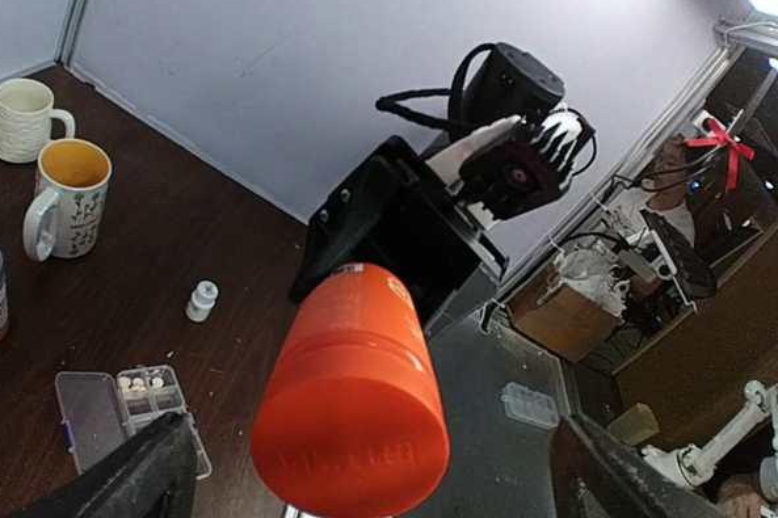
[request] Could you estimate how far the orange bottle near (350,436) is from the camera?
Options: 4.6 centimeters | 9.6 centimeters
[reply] 9.6 centimeters
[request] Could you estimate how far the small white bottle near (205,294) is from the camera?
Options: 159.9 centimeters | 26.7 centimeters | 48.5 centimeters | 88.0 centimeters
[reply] 48.5 centimeters
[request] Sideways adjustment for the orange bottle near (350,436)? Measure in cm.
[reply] left: 0.6 centimeters
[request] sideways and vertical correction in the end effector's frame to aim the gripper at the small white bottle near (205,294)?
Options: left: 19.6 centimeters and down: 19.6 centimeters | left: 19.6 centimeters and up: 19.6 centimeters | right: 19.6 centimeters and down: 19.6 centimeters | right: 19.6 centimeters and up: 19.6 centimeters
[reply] left: 19.6 centimeters and down: 19.6 centimeters
